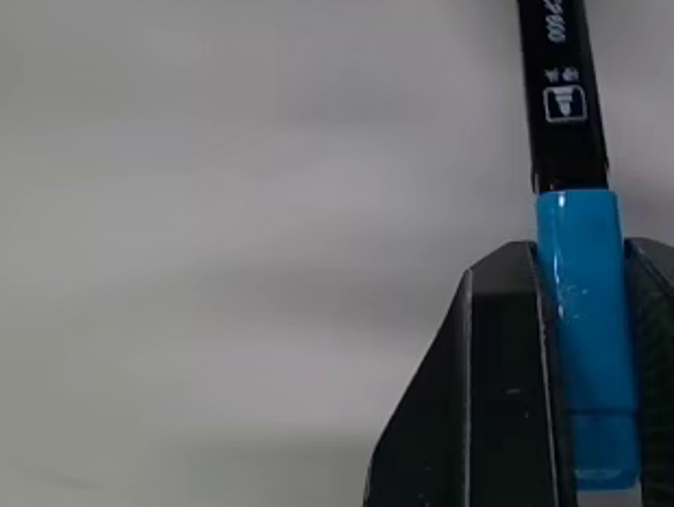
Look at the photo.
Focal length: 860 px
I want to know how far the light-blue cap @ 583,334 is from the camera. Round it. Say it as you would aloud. Nine centimetres.
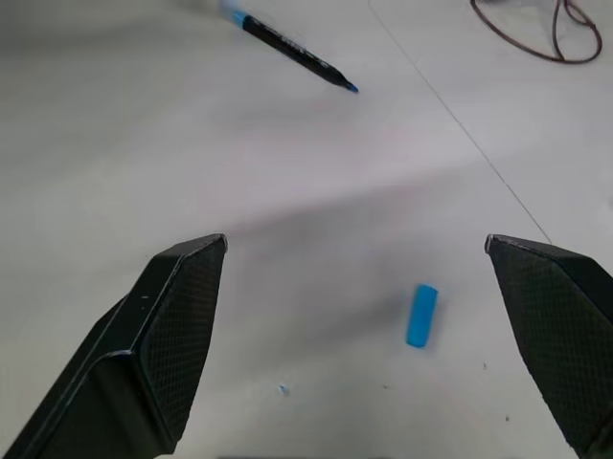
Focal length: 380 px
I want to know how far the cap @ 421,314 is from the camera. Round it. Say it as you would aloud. Twenty centimetres.
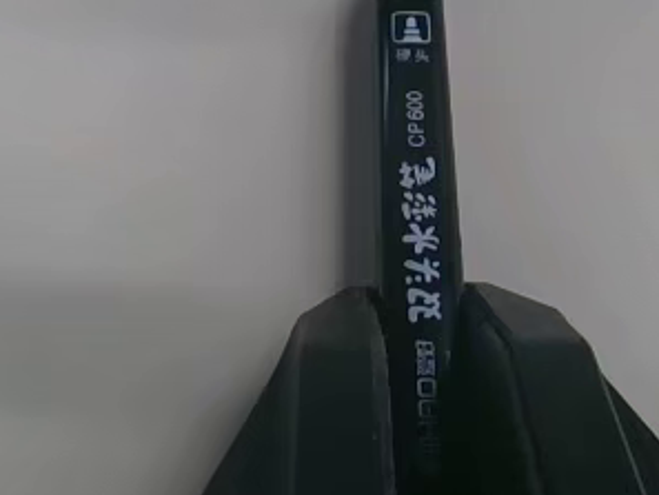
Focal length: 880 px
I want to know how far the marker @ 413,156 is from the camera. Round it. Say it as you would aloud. Ten centimetres.
